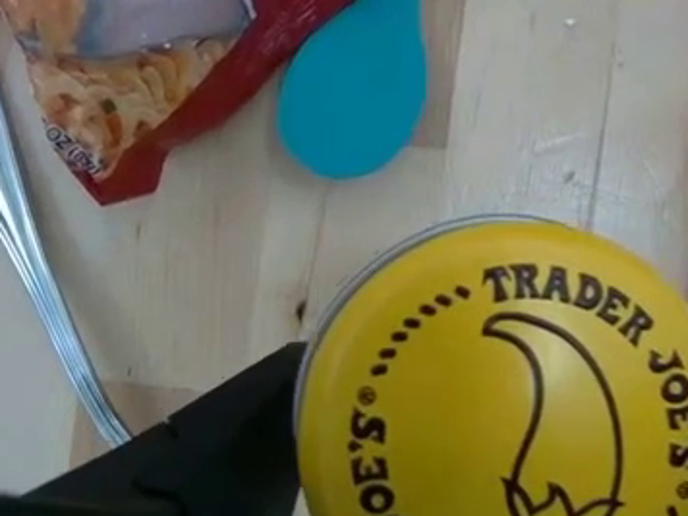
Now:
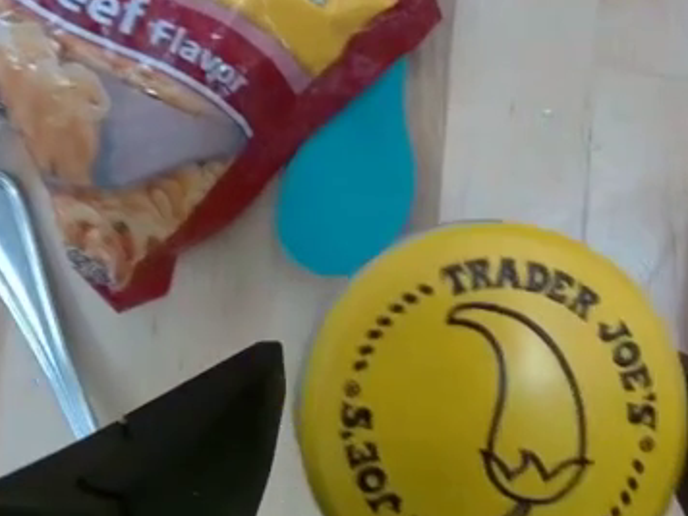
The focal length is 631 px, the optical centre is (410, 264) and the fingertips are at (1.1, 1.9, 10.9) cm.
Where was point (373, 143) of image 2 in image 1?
[385, 41]
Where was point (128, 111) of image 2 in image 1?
out of view
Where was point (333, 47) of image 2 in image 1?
out of view
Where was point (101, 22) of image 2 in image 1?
out of view
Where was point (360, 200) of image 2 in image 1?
[369, 99]
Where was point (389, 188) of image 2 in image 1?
[399, 92]
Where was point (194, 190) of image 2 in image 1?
[189, 73]
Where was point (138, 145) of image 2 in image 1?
[129, 11]
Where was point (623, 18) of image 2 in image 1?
out of view
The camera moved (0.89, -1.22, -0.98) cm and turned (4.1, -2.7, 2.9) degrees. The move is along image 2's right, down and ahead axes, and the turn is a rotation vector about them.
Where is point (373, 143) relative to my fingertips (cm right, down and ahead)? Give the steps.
In image 1: (385, 41)
Lens distortion: small
With the camera's turn undone = (385, 41) rotated by (-4.1, 2.7, -2.9) degrees = (405, 92)
Shift in y = 92 − 143 = -51 px
Pixels from centre = 92 − 264 = -172 px
Depth = (focal length × move down − pixels from centre × move ahead) / shift = (631 × (-1.22) − (-172) × (-0.98)) / (-51) = (-769.82 − 168.56) / (-51) = -938.38 / (-51) = 18.4 cm
Right of the camera = (x − centre x) × depth / focal length = (373 − 410) × 18.4 / 631 = -1.1 cm
Down from the camera = (y − centre y) × depth / focal length = (143 − 264) × 18.4 / 631 = -3.5 cm
From the fingertips = (right, down, depth) − fingertips = (-1.1, -3.5, 18.4) − (1.1, 1.9, 10.9) = (-2.2, -5.4, 7.5) cm
Would closing now pinch that exact spot? no
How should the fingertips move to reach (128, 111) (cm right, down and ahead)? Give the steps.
In image 1: out of view, so can't triangulate
Depth ≈ 14.1 cm
Right of the camera = (x − centre x) × depth / focal length = (128 − 410) × 14.1 / 631 = -6.3 cm
Down from the camera = (y − centre y) × depth / focal length = (111 − 264) × 14.1 / 631 = -3.4 cm
From the fingertips = (right, down, depth) − fingertips = (-6.3, -3.4, 14.1) − (1.1, 1.9, 10.9) = (-7.4, -5.3, 3.2) cm
Would closing now pinch that exact spot? no
